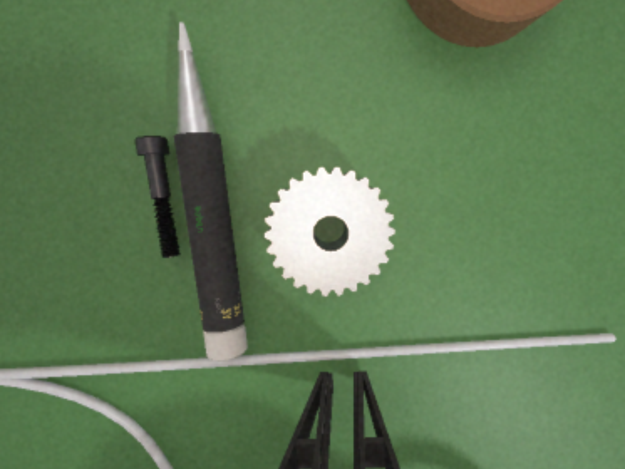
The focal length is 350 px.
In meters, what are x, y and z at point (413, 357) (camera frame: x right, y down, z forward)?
(0.040, 0.049, 0.135)

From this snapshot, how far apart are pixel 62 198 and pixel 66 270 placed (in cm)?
2.4

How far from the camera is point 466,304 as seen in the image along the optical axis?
13.2cm

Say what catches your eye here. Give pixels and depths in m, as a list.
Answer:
- bolt (160,190): 0.120 m
- gear (320,203): 0.109 m
- marker (208,213): 0.115 m

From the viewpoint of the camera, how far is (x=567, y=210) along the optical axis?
126 mm

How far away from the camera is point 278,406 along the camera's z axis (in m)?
0.139

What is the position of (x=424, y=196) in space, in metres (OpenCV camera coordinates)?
(0.042, -0.014, 0.126)

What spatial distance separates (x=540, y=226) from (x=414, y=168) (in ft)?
0.180

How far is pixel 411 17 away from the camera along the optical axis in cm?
11.7

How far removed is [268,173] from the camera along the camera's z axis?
12.6cm

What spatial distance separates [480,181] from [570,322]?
7.0cm

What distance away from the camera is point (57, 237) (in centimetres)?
13.0

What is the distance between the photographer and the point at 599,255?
0.420 ft

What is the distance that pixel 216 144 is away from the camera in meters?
0.115

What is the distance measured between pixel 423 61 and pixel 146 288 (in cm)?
12.5
